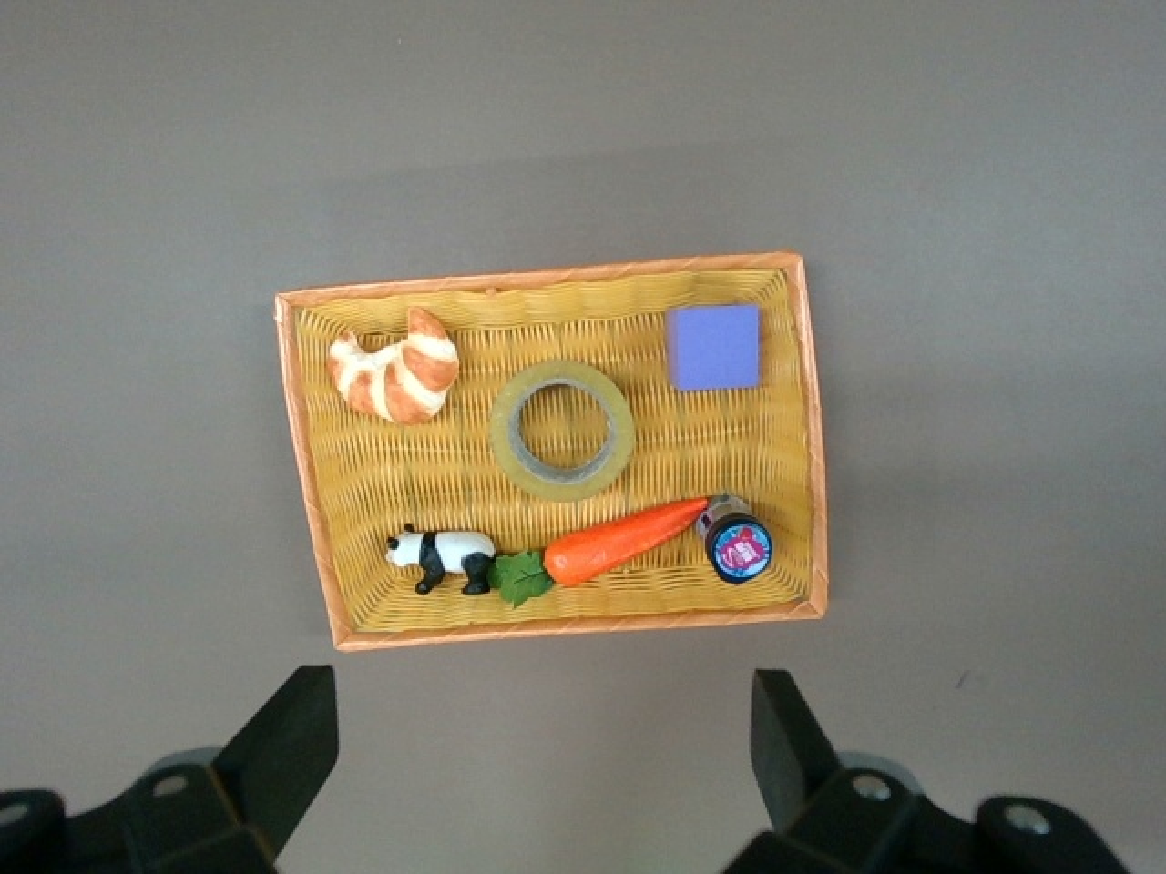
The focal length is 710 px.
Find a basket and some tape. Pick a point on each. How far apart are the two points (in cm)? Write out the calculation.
Basket: pixel (374, 474), depth ~ 59.2 cm
Tape: pixel (556, 483), depth ~ 55.0 cm
Gap across the image ~ 15.5 cm
Depth gap = 59.2 - 55.0 = 4.2 cm
Distance = sqrt(gap across the image**2 + depth gap**2) = sqrt(15.5**2 + 4.2**2) = 16.1 cm
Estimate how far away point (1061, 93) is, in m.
0.555
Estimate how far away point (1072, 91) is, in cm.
55.5
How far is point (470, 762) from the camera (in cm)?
63.9
